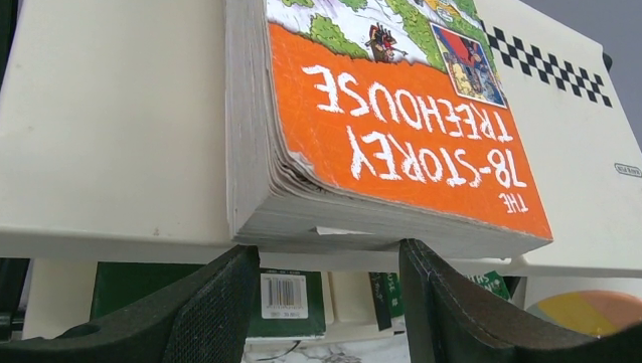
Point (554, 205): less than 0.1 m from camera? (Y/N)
N.
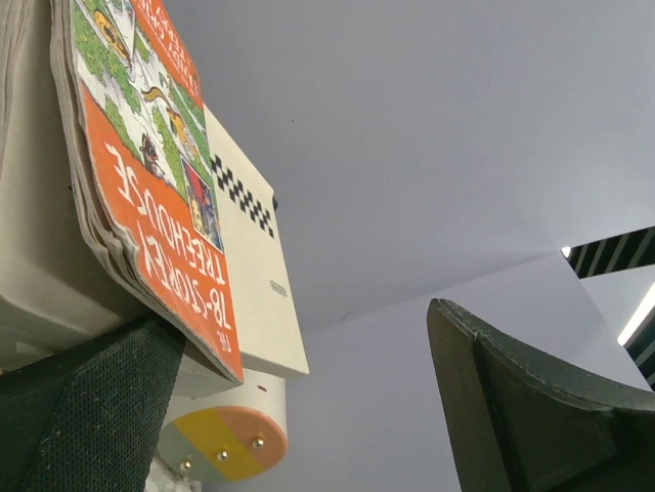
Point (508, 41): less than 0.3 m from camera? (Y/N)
N.
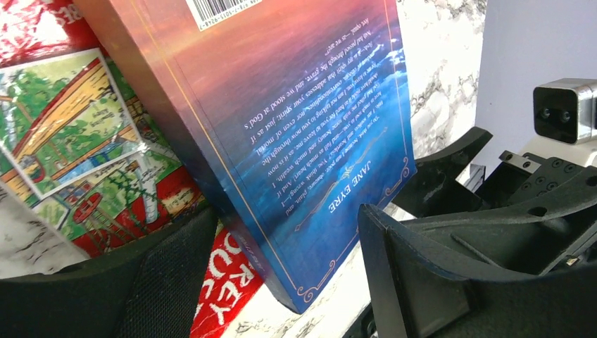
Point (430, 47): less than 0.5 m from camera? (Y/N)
Y.
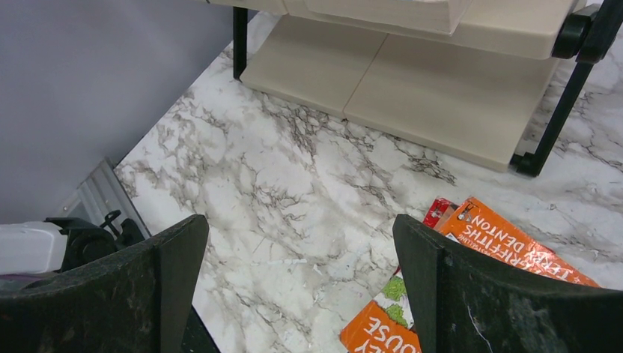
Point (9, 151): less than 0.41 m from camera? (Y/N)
N.
